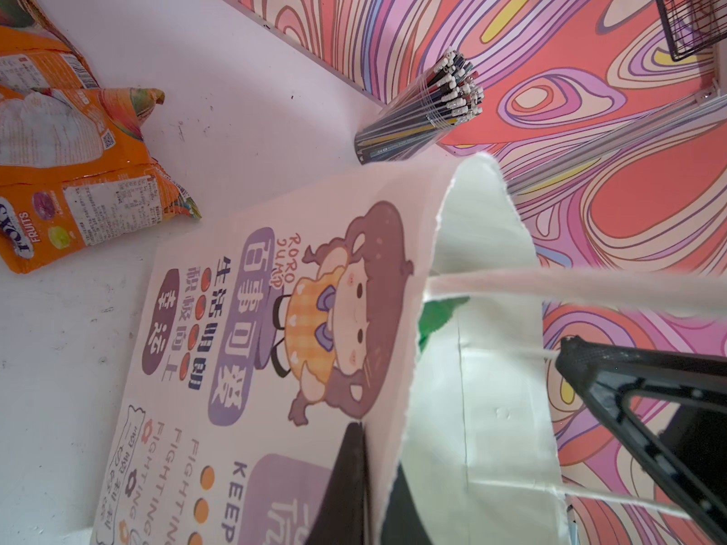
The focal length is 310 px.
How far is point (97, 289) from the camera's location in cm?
25.4

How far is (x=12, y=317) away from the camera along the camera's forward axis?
0.221m

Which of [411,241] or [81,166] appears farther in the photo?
[81,166]

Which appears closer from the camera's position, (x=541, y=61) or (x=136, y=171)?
(x=136, y=171)

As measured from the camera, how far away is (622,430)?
0.121 meters

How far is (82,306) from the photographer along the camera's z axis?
24.5 cm

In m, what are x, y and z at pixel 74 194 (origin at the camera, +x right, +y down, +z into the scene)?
(-0.211, -0.053, 0.221)

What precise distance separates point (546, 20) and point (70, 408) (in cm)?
75.4

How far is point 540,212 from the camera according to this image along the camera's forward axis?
2.822 ft

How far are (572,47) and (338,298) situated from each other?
68.3 cm

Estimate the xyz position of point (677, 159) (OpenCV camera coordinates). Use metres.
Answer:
(0.677, -0.228, 0.655)

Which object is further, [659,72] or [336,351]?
[659,72]

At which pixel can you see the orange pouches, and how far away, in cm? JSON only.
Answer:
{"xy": [55, 156], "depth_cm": 22.2}

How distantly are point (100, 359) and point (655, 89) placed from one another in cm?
99.6

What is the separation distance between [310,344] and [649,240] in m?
0.856

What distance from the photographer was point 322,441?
0.104 meters

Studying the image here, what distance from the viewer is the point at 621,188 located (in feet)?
2.372

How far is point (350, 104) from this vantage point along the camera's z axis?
51.8 cm
